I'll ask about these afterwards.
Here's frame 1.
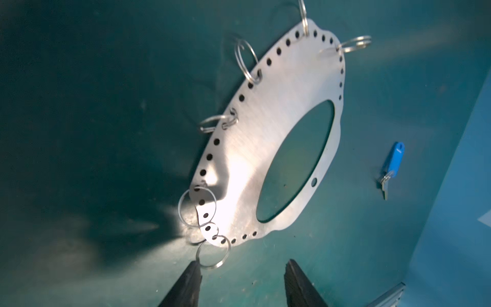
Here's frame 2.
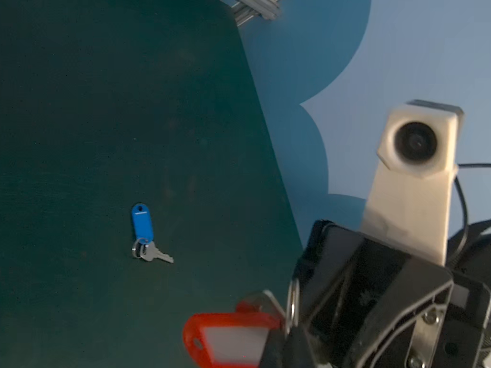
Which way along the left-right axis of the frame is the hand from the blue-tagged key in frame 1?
Left.

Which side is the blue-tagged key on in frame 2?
Left.

